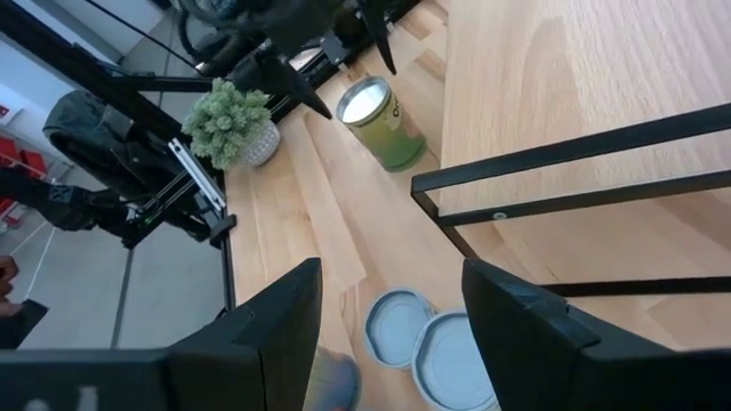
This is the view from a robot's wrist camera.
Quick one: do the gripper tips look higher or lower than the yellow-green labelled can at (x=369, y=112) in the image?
Lower.
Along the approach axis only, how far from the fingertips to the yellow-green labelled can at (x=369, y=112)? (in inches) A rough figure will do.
12 in.
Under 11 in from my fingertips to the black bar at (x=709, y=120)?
Yes.
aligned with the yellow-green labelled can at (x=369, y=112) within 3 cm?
Yes.
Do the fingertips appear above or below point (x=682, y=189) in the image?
Below.
